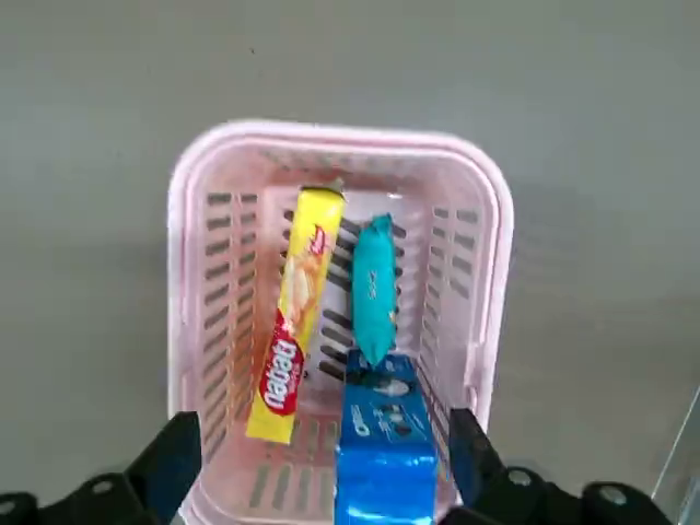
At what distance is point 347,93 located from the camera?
378 millimetres

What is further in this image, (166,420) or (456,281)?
(166,420)

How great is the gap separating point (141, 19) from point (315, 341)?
1.086 ft

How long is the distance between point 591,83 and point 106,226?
0.464 m

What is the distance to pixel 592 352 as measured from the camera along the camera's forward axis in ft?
1.360

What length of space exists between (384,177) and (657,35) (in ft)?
0.897

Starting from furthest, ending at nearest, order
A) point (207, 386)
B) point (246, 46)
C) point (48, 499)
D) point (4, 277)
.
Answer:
point (48, 499)
point (4, 277)
point (246, 46)
point (207, 386)

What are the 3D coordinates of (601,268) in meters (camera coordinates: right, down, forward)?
(0.238, 0.004, 0.402)

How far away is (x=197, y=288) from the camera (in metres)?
0.264

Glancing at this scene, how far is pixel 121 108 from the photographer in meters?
0.380

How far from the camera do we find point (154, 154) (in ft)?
1.269

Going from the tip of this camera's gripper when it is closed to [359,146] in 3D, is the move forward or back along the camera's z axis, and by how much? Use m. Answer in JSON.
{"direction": "forward", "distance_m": 0.080}

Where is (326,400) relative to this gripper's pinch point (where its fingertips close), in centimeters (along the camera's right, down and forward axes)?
(-1.6, 8.2, 26.7)

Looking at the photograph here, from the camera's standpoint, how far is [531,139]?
38.4cm

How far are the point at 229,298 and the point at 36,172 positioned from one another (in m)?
0.237

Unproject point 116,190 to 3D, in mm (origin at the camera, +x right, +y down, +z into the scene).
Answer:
(-219, -69, 392)

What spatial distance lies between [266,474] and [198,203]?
0.720 feet

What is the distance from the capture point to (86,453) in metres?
0.433

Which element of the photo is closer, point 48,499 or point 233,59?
point 233,59

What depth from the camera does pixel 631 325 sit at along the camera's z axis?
16.13 inches

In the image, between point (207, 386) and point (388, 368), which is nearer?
point (207, 386)

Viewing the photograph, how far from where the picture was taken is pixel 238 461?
1.093 feet

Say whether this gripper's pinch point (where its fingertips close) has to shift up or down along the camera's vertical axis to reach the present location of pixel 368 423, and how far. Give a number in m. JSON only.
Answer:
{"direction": "down", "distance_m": 0.049}

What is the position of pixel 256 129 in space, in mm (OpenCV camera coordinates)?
(-53, -76, 237)

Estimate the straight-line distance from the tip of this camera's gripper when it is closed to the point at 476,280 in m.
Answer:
0.146

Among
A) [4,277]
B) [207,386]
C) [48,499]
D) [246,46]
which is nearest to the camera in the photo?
[207,386]

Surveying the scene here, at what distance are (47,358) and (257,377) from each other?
0.212m
